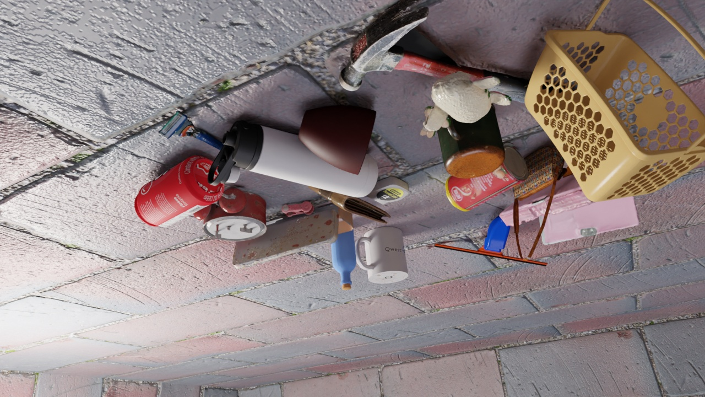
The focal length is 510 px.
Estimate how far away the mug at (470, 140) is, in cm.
68.8
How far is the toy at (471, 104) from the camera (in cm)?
58.5
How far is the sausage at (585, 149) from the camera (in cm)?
81.5
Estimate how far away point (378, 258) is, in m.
1.01
